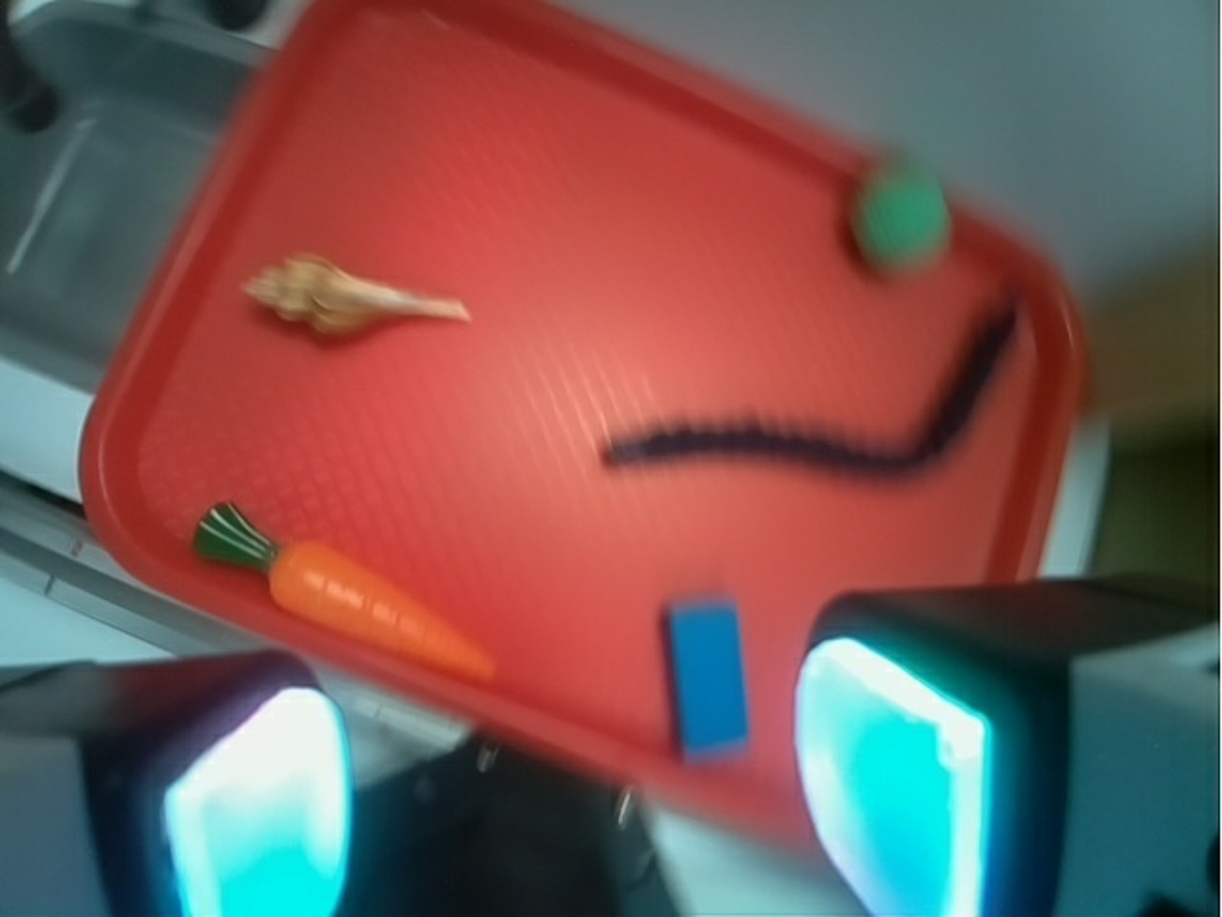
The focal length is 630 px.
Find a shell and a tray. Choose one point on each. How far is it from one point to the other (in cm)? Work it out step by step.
Shell: pixel (342, 298), depth ≈ 24.3 cm
Tray: pixel (174, 381), depth ≈ 25.6 cm
Difference in the image plane ≈ 8.3 cm
Depth difference = 25.6 − 24.3 = 1.3 cm
Total distance = √(difference in the image plane² + depth difference²) = √(8.3² + 1.3²) = 8.4 cm
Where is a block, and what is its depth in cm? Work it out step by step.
Position in the image: (711, 671)
Edge pixels: (698, 600), (716, 758)
Apparent size = √((716 − 698)² + (758 − 600)²) = 159 px
Real size ≈ 6.7 cm
Distance = focal length × real size / apparent size = 630 × 6.7 / 159 = 26.5 cm
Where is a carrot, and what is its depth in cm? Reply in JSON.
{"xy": [354, 589], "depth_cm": 24.2}
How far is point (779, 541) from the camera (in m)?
0.281
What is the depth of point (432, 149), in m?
0.277
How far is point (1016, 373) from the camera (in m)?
0.305
